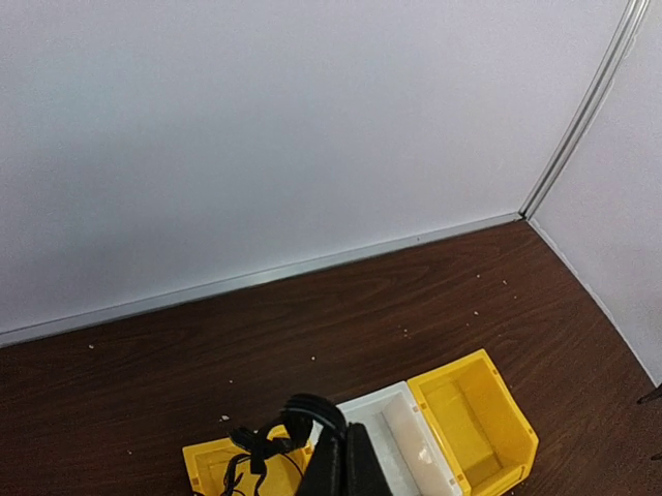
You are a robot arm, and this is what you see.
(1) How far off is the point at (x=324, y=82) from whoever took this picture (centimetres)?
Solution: 35 centimetres
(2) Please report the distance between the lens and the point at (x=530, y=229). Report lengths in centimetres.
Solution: 73 centimetres
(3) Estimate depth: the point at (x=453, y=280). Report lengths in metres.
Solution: 0.58 metres
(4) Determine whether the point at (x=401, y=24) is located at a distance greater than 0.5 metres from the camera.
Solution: no
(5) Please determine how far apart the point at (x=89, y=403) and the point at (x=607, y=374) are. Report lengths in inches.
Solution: 33 inches
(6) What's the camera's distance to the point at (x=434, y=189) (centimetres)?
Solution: 58 centimetres
